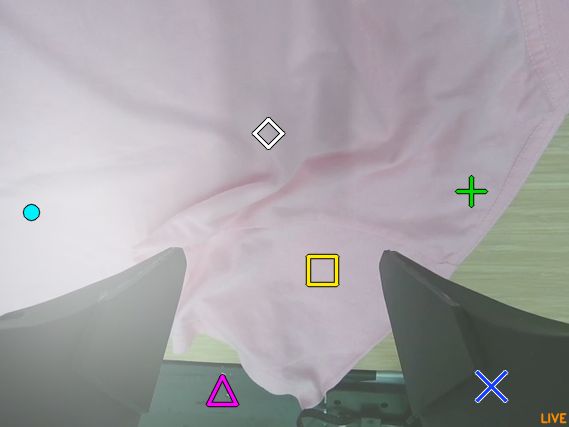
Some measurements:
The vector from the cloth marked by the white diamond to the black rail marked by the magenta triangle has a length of 24.5 cm.
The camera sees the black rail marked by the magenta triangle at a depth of 32.5 cm.
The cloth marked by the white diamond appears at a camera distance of 22.5 cm.
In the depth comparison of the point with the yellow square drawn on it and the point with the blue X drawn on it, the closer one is the point with the blue X drawn on it.
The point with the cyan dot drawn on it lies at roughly 26.9 cm from the camera.
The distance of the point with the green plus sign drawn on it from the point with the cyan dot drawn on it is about 32.2 cm.
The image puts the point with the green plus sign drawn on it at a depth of 22.4 cm.
